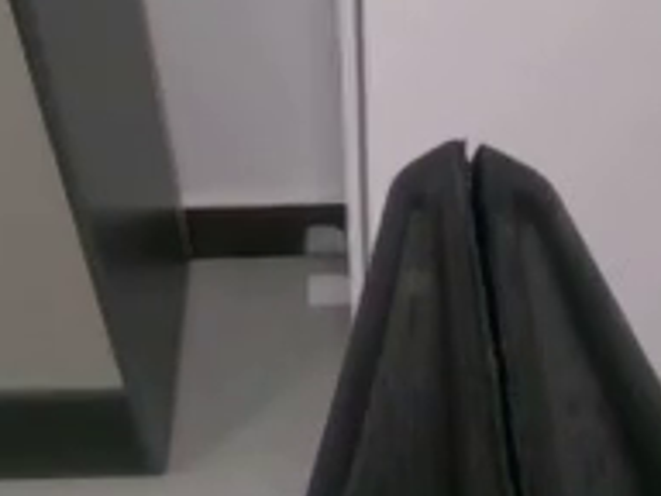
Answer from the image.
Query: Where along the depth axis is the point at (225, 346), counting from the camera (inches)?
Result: 44.2 in
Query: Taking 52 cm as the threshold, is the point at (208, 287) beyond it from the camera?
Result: Yes
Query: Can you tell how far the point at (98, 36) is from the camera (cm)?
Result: 79.3 cm
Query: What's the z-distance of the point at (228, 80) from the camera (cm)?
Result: 103.8 cm
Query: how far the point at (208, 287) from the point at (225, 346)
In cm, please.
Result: 7.5 cm
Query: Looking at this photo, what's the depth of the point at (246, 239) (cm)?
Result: 118.6 cm
